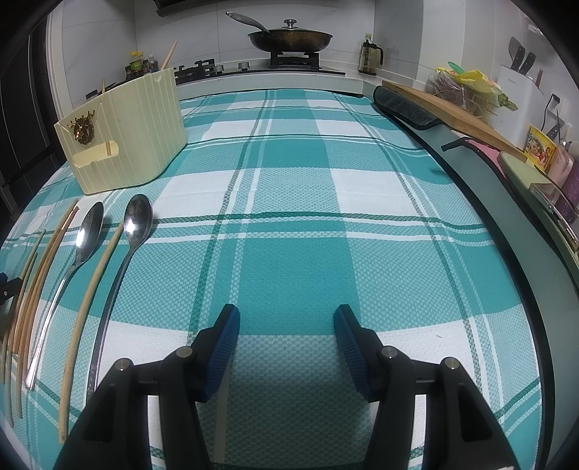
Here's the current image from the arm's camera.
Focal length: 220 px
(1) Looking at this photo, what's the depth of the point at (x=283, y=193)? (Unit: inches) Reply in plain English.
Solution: The camera sees the point at (x=283, y=193) at a depth of 7.6 inches.
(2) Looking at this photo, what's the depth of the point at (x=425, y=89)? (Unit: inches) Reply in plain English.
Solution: The camera sees the point at (x=425, y=89) at a depth of 19.9 inches.
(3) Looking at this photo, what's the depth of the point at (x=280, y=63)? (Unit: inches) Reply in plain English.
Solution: The camera sees the point at (x=280, y=63) at a depth of 24.1 inches.
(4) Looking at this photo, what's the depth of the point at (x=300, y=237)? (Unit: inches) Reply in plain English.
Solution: The camera sees the point at (x=300, y=237) at a depth of 6.3 inches.
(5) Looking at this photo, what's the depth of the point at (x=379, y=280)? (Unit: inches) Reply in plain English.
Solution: The camera sees the point at (x=379, y=280) at a depth of 5.3 inches.
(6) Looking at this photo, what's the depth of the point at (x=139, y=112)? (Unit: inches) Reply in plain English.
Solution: The camera sees the point at (x=139, y=112) at a depth of 6.3 inches.
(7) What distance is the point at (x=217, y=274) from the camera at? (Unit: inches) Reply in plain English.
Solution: From the viewpoint of this photo, the point at (x=217, y=274) is 5.5 inches away.
